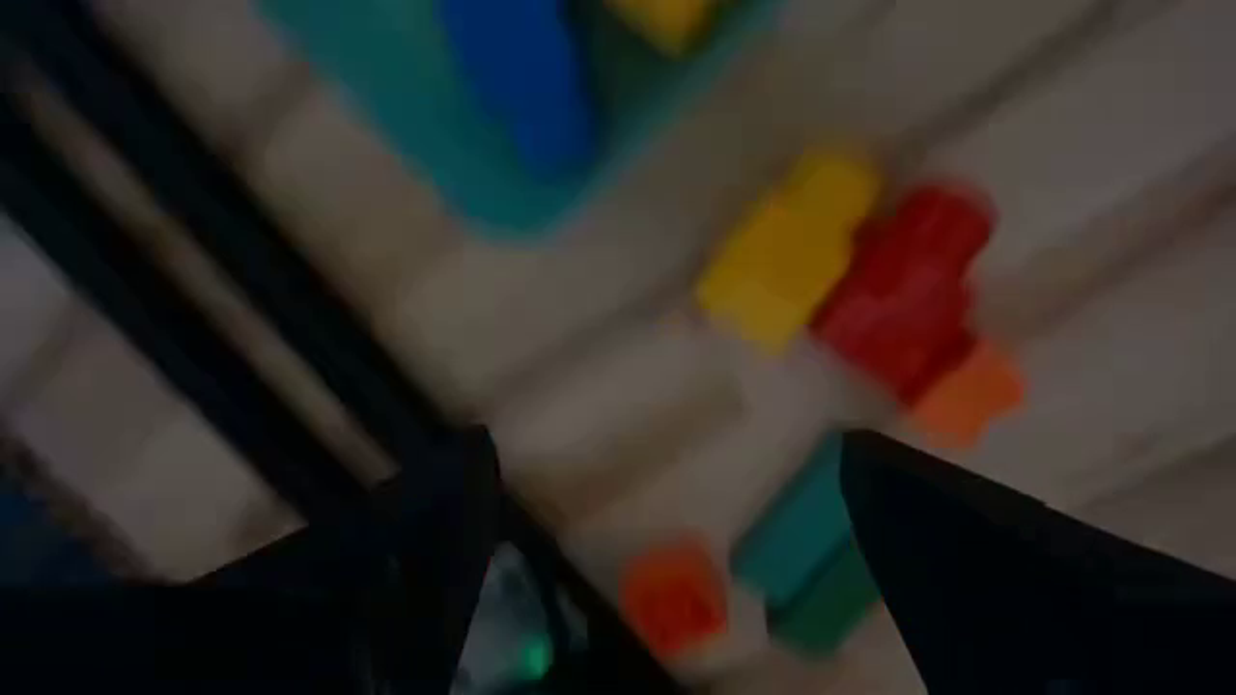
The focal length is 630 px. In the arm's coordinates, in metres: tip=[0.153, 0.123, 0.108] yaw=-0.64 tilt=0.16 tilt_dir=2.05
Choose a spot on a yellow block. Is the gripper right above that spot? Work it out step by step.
Yellow block: pixel (779, 267)
Spot straight below the gripper: (700, 316)
Offset right in the image: about 0.022 m
Offset up in the image: about 0.023 m
Image right, in the arm's axes = (cos(yaw), sin(yaw)) = (cos(-0.64), sin(-0.64)) = (0.802, -0.597)
Image up, in the arm's axes = (-sin(yaw), cos(yaw)) = (0.597, 0.802)
Move = offset right * image right + offset up * image up = 0.022 * (0.802, -0.597) + 0.023 * (0.597, 0.802) = (0.031, 0.005) m
Target = tip + move = (0.153, 0.123) + (0.031, 0.005) = (0.184, 0.128) m
Distance to move = sqrt(0.031^2 + 0.005^2) = 0.031 m
Lined up (within 0.02 m)? 0.031 >= 0.02, so no
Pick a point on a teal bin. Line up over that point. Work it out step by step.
Teal bin: pixel (371, 39)
Spot straight below the gripper: (700, 316)
Offset right in the image: about -0.111 m
Offset up in the image: about 0.092 m
Image right, in the arm's axes = (cos(yaw), sin(yaw)) = (cos(-0.64), sin(-0.64)) = (0.802, -0.597)
Image up, in the arm's axes = (-sin(yaw), cos(yaw)) = (0.597, 0.802)
Move = offset right * image right + offset up * image up = -0.111 * (0.802, -0.597) + 0.092 * (0.597, 0.802) = (-0.034, 0.140) m
Target = tip + move = (0.153, 0.123) + (-0.034, 0.140) = (0.119, 0.263) m
Distance to move = sqrt((-0.034)^2 + 0.140^2) = 0.144 m
Lined up already (within 0.02 m)? 0.144 >= 0.02, so no
